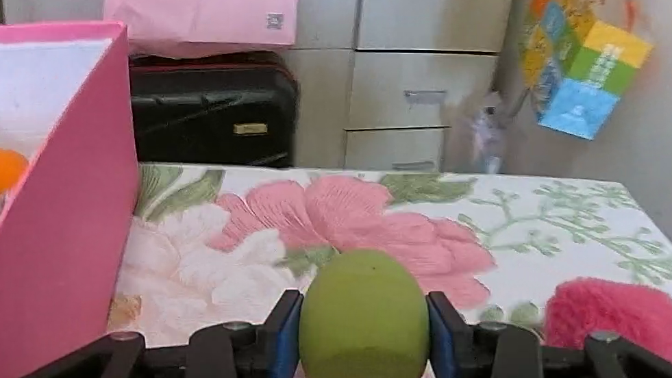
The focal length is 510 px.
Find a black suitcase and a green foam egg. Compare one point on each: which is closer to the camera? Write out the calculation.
Black suitcase: pixel (225, 111), depth: about 75.4 cm
Green foam egg: pixel (362, 312), depth: about 11.9 cm
Compare the depths: 11.9 < 75.4
Closer to the camera: green foam egg
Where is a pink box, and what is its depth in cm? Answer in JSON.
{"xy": [39, 90], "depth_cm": 25.6}
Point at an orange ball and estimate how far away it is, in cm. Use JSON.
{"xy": [1, 167], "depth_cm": 23.8}
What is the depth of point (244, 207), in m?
0.306
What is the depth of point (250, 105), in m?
0.762
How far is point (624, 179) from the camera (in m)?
0.700
